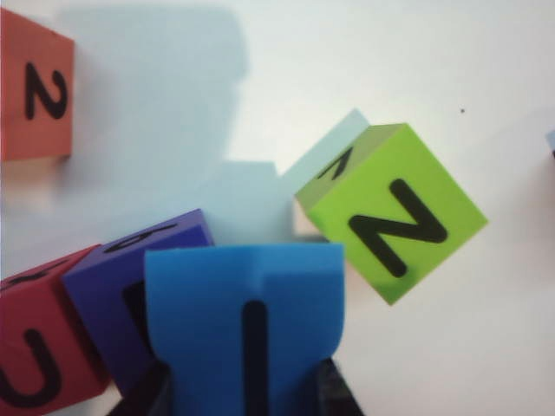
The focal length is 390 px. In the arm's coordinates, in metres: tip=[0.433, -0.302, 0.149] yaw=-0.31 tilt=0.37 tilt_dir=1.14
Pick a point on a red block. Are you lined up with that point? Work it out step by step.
Red block: pixel (53, 370)
Spot straight below the gripper: (246, 361)
Offset right in the picture ~ -0.077 m
Offset up in the picture ~ -0.034 m
Picture right, in the arm's axes = (cos(yaw), sin(yaw)) = (cos(-0.31), sin(-0.31)) = (0.952, -0.305)
Picture up, in the arm's axes = (-sin(yaw), cos(yaw)) = (0.305, 0.952)
Move = offset right * picture right + offset up * picture up = -0.077 * (0.952, -0.305) + (-0.034) * (0.305, 0.952) = (-0.084, -0.009) m
New position = tip + move = (0.433, -0.302) + (-0.084, -0.009) = (0.349, -0.311) m
Distance to move = sqrt((-0.084)**2 + (-0.009)**2) = 0.084 m
Lined up (within 0.02 m)? 0.084 >= 0.02, so no
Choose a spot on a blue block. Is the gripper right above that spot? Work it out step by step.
Blue block: pixel (245, 320)
Spot straight below the gripper: (246, 361)
Offset right in the picture ~ -0.001 m
Offset up in the picture ~ 0.009 m
Picture right, in the arm's axes = (cos(yaw), sin(yaw)) = (cos(-0.31), sin(-0.31)) = (0.952, -0.305)
Picture up, in the arm's axes = (-sin(yaw), cos(yaw)) = (0.305, 0.952)
Move = offset right * picture right + offset up * picture up = -0.001 * (0.952, -0.305) + 0.009 * (0.305, 0.952) = (0.002, 0.009) m
New position = tip + move = (0.433, -0.302) + (0.002, 0.009) = (0.435, -0.293) m
Distance to move = sqrt(0.002**2 + 0.009**2) = 0.009 m
Lined up (within 0.02 m)? 0.009 < 0.02, so yes
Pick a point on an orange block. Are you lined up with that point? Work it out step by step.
Orange block: pixel (37, 55)
Spot straight below the gripper: (246, 361)
Offset right in the picture ~ -0.083 m
Offset up in the picture ~ 0.086 m
Picture right, in the arm's axes = (cos(yaw), sin(yaw)) = (cos(-0.31), sin(-0.31)) = (0.952, -0.305)
Picture up, in the arm's axes = (-sin(yaw), cos(yaw)) = (0.305, 0.952)
Move = offset right * picture right + offset up * picture up = -0.083 * (0.952, -0.305) + 0.086 * (0.305, 0.952) = (-0.053, 0.107) m
New position = tip + move = (0.433, -0.302) + (-0.053, 0.107) = (0.380, -0.195) m
Distance to move = sqrt((-0.053)**2 + 0.107**2) = 0.119 m
Lined up (within 0.02 m)? 0.119 >= 0.02, so no
